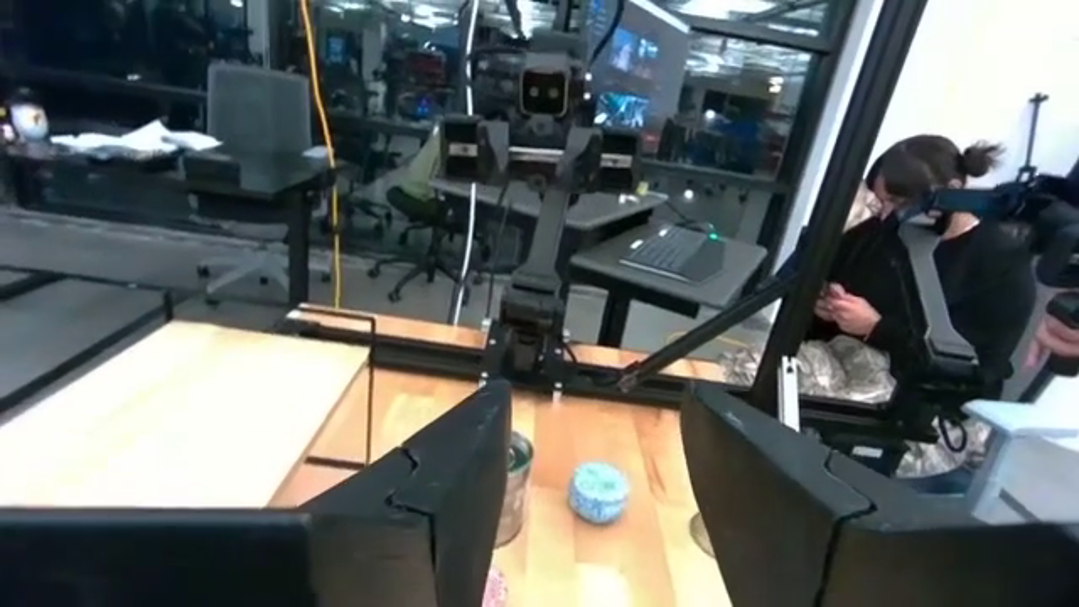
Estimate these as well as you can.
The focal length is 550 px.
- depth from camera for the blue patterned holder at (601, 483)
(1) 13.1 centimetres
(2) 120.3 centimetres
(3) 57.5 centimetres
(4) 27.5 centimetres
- 3
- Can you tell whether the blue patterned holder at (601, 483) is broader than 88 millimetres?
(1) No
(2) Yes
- 1
